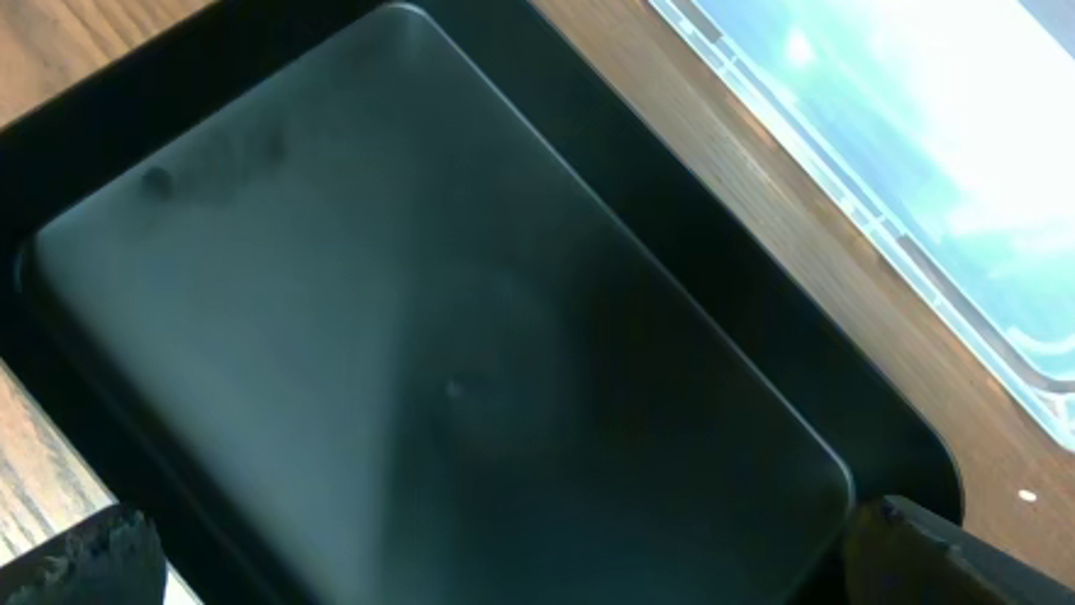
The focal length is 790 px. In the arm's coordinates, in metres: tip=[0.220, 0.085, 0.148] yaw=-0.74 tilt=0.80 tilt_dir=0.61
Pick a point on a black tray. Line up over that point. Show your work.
Black tray: at (398, 328)
Where the gripper would land: (380, 531)
Offset right in the image ≈ 0.004 m
Offset up in the image ≈ 0.063 m
Image right, in the arm's axes = (cos(yaw), sin(yaw)) = (cos(-0.74), sin(-0.74)) = (0.738, -0.674)
Image up, in the arm's axes = (-sin(yaw), cos(yaw)) = (0.674, 0.738)
Move = offset right · image right + offset up · image up = 0.004 · (0.738, -0.674) + 0.063 · (0.674, 0.738) = (0.045, 0.044) m
Goal = tip + move = (0.220, 0.085) + (0.045, 0.044) = (0.265, 0.129) m
Length of the move = √(0.045² + 0.044²) = 0.063 m
Lined up before the move (within 0.02 m)? 0.063 ≥ 0.02, so no
